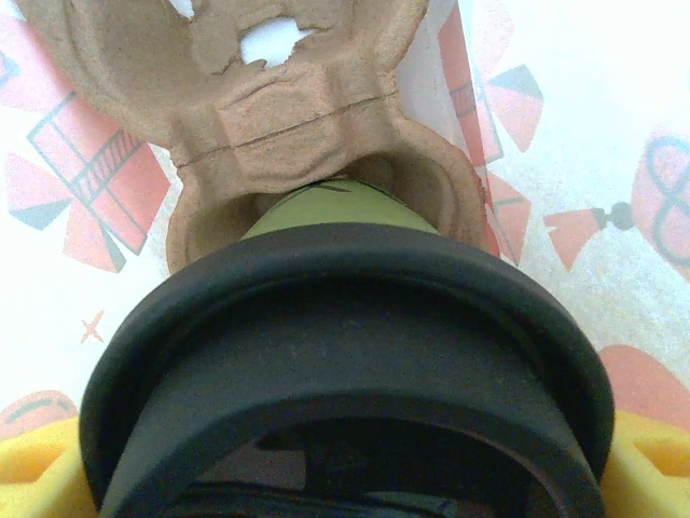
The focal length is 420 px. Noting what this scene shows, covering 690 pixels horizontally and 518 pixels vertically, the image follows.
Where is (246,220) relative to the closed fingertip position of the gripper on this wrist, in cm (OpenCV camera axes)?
(-4.1, -5.2, 8.8)

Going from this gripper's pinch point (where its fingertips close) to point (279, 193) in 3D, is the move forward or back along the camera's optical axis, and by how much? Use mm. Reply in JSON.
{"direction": "forward", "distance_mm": 81}

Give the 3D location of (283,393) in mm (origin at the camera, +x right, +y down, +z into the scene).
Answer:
(-7, 16, 50)

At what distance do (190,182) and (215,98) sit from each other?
0.034 m

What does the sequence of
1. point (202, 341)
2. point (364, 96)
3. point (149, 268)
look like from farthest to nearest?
1. point (149, 268)
2. point (364, 96)
3. point (202, 341)

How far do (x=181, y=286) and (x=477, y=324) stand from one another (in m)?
0.044

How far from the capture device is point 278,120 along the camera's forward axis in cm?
15.9

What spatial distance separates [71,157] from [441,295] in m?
0.169

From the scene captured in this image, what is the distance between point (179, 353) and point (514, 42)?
6.05 inches

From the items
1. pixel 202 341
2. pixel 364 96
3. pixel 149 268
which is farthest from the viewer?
pixel 149 268

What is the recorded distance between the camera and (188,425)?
5.1cm

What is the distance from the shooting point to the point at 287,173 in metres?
0.165

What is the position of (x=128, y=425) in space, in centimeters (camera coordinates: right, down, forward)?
(-3.7, 2.9, 7.3)

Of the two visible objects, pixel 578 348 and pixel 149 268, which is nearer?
pixel 578 348

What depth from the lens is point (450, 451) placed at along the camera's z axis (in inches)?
2.60

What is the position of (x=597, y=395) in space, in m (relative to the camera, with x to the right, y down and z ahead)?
(0.041, 0.021, 0.066)

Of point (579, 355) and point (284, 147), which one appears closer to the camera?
point (579, 355)

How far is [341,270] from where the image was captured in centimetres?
6.0

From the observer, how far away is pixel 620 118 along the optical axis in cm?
15.9

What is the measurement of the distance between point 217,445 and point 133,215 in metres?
0.155

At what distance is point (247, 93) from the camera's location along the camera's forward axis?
6.16 inches

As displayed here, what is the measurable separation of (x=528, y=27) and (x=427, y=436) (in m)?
0.148

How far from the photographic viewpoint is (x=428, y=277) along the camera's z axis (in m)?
0.061

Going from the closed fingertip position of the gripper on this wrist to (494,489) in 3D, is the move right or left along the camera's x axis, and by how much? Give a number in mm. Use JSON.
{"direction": "right", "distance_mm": 23}

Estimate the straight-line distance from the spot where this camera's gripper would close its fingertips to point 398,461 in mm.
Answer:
27

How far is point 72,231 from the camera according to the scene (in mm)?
179

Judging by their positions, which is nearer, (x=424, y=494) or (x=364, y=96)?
(x=424, y=494)
